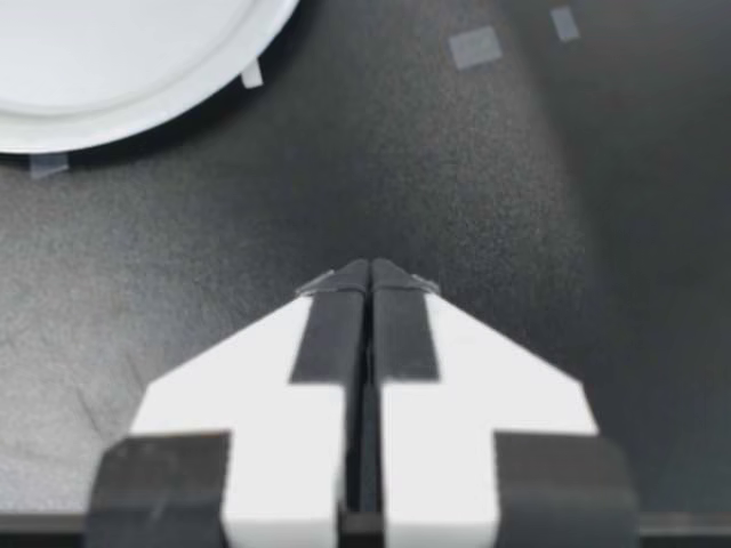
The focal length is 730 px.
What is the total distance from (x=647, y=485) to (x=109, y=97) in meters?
0.256

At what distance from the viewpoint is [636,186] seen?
280mm

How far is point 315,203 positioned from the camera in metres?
0.295

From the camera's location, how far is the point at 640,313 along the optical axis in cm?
26.4

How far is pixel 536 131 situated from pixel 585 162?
0.023 m

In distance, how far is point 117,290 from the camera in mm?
283

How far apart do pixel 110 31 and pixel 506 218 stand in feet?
0.618

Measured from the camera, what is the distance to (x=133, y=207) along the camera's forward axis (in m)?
0.293

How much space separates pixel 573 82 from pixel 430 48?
0.061 m

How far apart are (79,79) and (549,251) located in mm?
208

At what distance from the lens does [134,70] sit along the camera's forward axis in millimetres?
307

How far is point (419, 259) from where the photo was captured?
0.277m

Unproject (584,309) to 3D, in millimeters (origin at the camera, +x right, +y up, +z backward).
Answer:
(81, -9, -266)

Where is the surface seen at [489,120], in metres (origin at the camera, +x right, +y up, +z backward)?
(0.051, 0.066, -0.294)

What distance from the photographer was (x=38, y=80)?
0.310m

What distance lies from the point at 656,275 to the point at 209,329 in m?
0.167

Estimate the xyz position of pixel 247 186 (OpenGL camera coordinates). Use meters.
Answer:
(-0.047, 0.040, -0.296)

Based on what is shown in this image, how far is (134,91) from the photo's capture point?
305 mm
